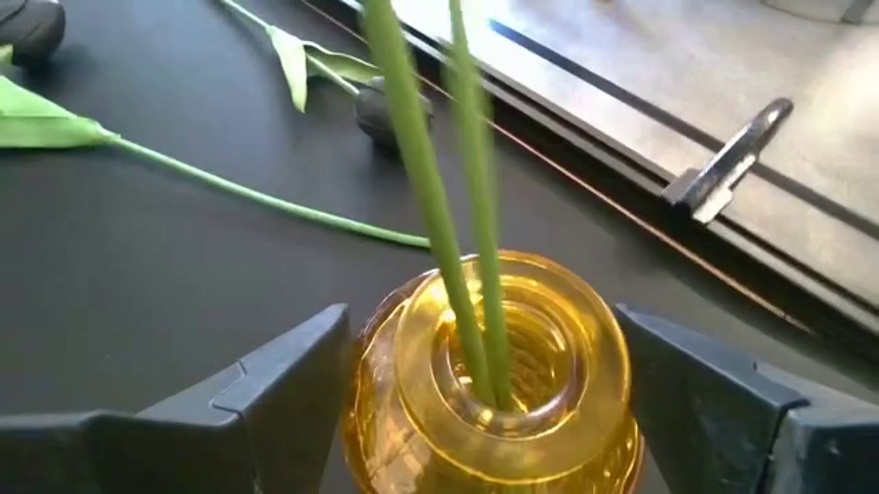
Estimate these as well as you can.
1. Left/right offset of the leaf at x=37, y=125 with respect to the end effector? (Unit: mm) A rough figure will do. Answer in JSON. Count right as positive.
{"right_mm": -234}
2. If I want the jaws centered on the leaf at x=37, y=125 vertically in the wrist view, how far up or down do I go? (Unit: mm) A rough figure will do. Answer in JSON. Use signs: + is down.
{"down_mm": -33}
3. In which direction and by how much should the end effector translate sideways to align with the yellow vase? (Unit: mm) A rough figure will do. Answer in JSON. Positive means right.
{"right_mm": 8}
4. The yellow vase: how far above or below the gripper axis, as the wrist camera sees it? (Unit: mm) A rough figure will do. Answer in JSON. Positive means down.
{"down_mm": 5}
5. How much farther forward along the approach axis is the leaf at x=37, y=125 than the fingertips? (Unit: mm) A rough figure will do. Answer in JSON.
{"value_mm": 151}
